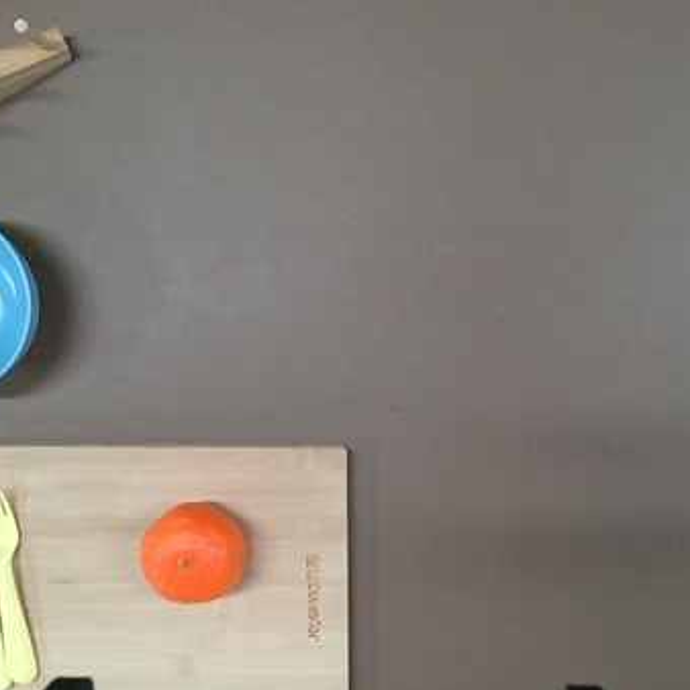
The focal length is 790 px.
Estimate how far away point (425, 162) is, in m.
0.600
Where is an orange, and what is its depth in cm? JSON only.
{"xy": [194, 548], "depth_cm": 56.6}
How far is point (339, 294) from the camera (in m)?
0.612
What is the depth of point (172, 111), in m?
0.599
